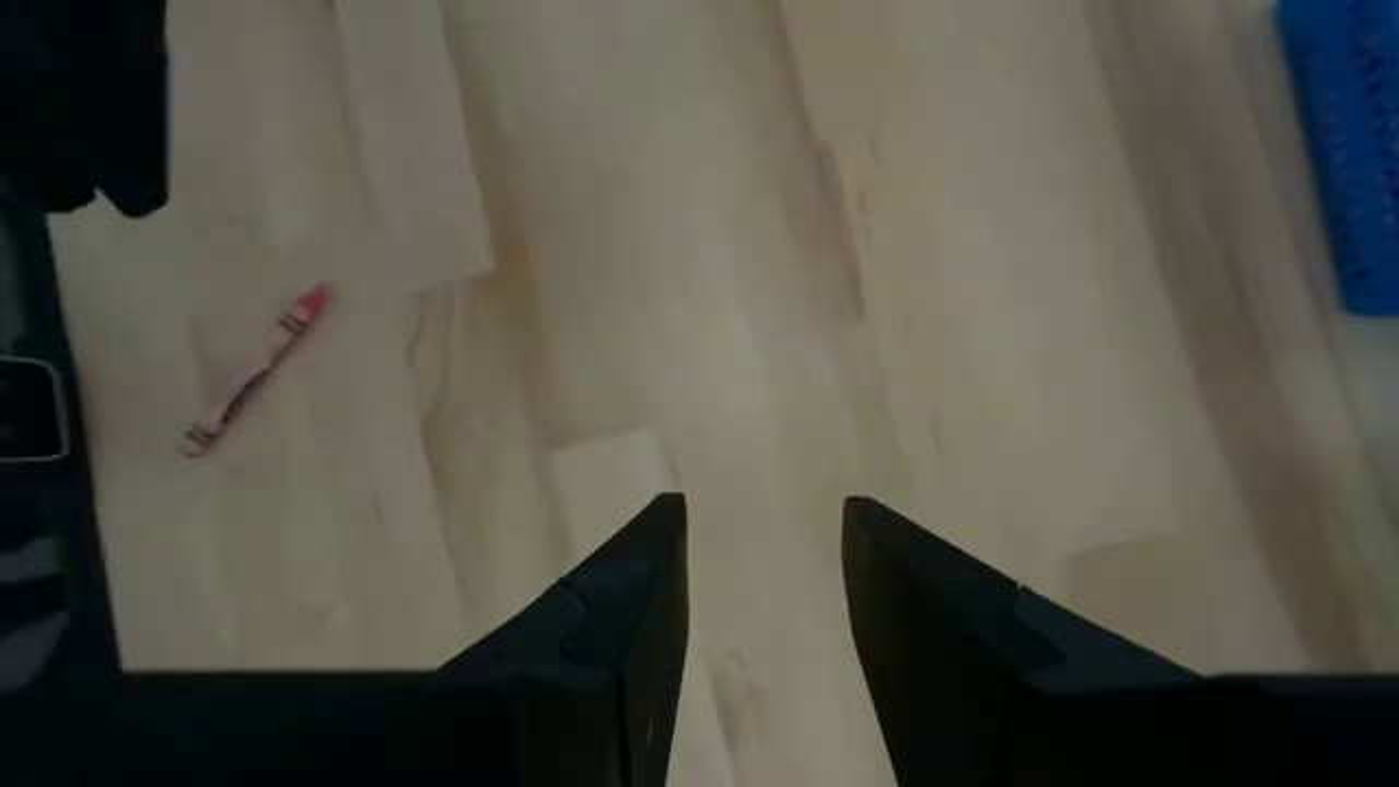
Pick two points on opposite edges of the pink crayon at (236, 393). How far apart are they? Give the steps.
Actual span: about 9.4 cm
Opposite edges: (187, 453), (327, 285)
Span in pixels = sqrt((327 - 187)^2 + (453 - 285)^2) = 219 px
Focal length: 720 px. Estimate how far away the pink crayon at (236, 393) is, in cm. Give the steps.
Distance from the camera = focal length * actual span / span in pixels = 720 * 9.4 / 219 = 30.9 cm
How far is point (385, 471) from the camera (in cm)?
29.2
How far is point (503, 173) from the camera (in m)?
0.296
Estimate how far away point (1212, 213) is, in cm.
26.8
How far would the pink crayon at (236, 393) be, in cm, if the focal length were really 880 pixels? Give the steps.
Distance from the camera = focal length * actual span / span in pixels = 880 * 9.4 / 219 = 37.8 cm
